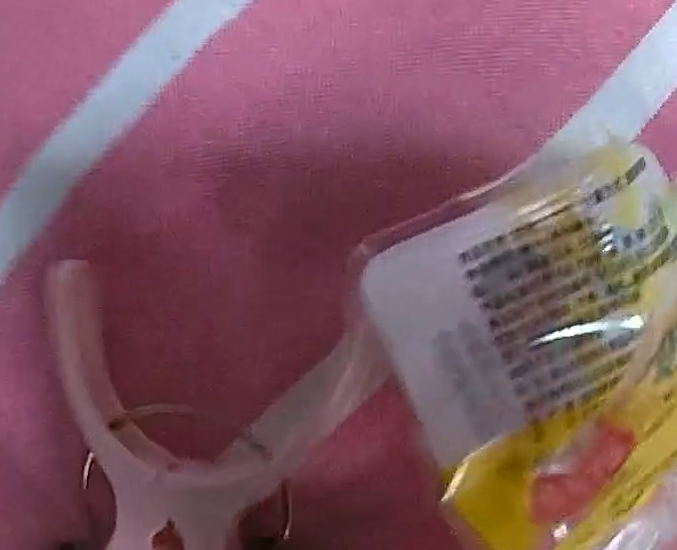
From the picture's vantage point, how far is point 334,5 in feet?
0.353

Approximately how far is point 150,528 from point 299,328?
1.73 inches

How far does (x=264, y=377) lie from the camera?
0.105 metres

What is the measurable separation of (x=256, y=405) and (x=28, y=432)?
0.045m

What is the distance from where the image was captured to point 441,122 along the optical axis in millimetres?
106

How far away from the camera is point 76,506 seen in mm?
102

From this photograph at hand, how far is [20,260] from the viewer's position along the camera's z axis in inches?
4.17

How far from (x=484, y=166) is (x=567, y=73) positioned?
2.7 cm

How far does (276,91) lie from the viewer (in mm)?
107

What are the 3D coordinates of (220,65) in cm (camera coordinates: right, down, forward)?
(-1.9, -3.9, 10.7)

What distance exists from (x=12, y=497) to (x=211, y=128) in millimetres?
81

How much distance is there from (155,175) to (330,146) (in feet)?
0.103

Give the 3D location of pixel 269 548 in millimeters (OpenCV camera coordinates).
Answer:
(-11, 50, 106)

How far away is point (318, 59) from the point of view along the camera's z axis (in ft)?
0.351

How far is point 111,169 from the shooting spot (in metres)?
0.106

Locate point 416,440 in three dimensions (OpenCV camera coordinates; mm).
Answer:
(14, 29, 106)

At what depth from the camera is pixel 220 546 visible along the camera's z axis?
98 mm
